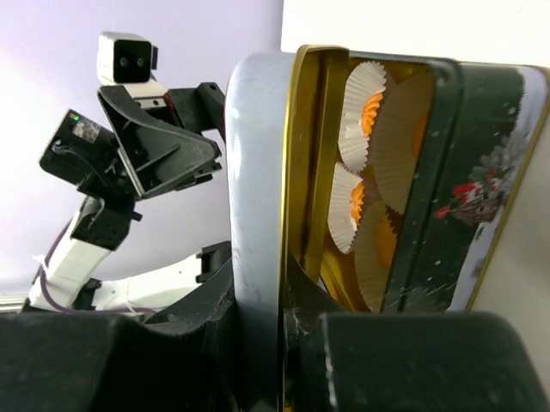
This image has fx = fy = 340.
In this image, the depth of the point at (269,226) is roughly 81 millimetres.
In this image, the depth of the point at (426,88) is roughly 192 millimetres.
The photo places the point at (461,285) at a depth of 178 millimetres.
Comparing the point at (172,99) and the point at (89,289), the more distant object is the point at (89,289).
